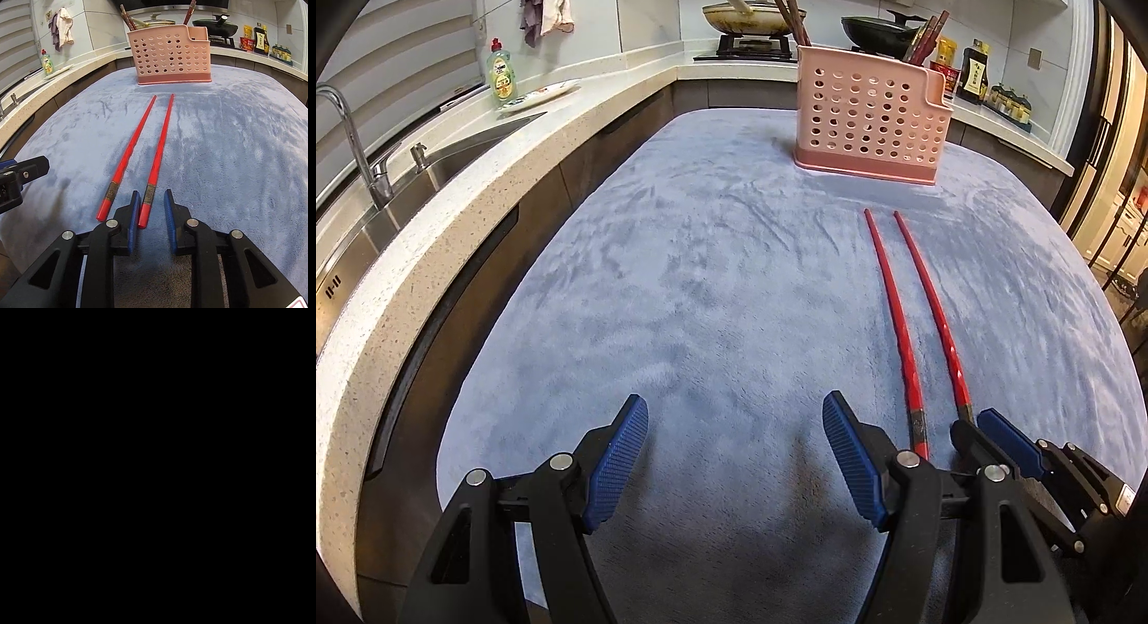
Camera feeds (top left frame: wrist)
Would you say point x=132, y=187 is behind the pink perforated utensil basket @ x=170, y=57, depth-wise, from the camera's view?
No.
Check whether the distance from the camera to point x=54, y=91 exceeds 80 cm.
No.
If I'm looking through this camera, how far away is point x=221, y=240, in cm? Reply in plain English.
The distance from the camera to point x=221, y=240 is 6 cm.
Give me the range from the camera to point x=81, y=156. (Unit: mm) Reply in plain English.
The camera is separated from point x=81, y=156 by 179 mm.
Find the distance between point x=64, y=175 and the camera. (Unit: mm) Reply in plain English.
From the viewpoint of this photo, point x=64, y=175 is 159 mm away.
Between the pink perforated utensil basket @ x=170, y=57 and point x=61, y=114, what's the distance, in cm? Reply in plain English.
As the crow flies, the pink perforated utensil basket @ x=170, y=57 to point x=61, y=114 is 30 cm.
